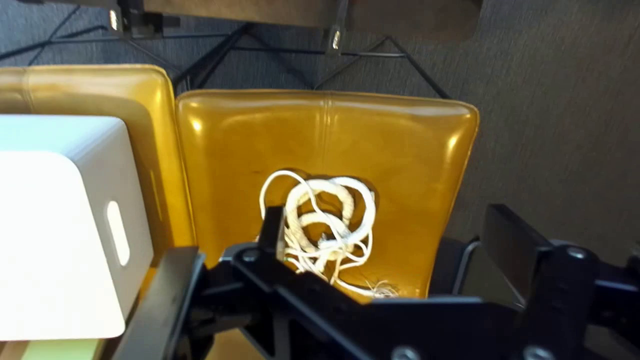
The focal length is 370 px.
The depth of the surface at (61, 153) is thirty-nine centimetres.
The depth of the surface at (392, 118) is fifty-seven centimetres.
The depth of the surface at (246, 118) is fifty-five centimetres.
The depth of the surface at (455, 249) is one hundred fifty-eight centimetres.
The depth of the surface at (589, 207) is one hundred forty-eight centimetres.
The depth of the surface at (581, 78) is one hundred twenty-six centimetres.
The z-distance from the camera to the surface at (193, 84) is one hundred twenty-five centimetres.
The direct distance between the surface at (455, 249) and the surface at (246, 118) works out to one hundred thirty centimetres.
